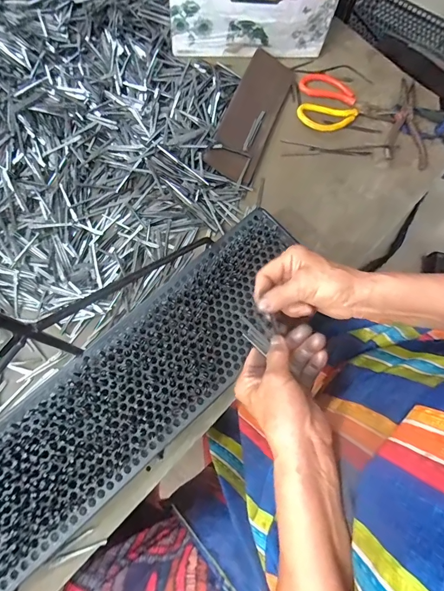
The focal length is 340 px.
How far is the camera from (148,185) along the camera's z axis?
52.6cm

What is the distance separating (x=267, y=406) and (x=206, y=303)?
150mm

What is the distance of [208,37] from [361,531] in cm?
72.1

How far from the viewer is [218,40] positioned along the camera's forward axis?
59.0 centimetres

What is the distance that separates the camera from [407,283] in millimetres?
348

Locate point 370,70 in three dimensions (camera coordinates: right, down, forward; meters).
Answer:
(0.267, -0.417, 0.639)

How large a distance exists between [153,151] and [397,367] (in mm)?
447

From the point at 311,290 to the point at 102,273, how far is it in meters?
0.284

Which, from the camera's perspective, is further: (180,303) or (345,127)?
(345,127)

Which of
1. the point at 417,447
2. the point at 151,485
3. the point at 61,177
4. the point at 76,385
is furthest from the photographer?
the point at 61,177

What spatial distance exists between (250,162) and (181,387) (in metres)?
0.370

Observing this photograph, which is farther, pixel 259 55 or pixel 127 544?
pixel 259 55

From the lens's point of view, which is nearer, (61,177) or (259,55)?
(61,177)

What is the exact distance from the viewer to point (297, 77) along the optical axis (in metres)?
0.618

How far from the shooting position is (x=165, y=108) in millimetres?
546

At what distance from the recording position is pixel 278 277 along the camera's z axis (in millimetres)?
384

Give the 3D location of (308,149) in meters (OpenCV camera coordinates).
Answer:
(0.140, -0.249, 0.580)

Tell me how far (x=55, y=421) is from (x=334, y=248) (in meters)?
0.459

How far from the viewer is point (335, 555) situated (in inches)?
11.07

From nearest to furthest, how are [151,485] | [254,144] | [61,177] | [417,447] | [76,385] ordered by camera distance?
[417,447]
[76,385]
[151,485]
[61,177]
[254,144]

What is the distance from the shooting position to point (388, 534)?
244mm

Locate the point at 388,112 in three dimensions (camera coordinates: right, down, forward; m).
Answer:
(0.283, -0.319, 0.609)

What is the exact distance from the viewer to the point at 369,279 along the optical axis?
1.155 ft
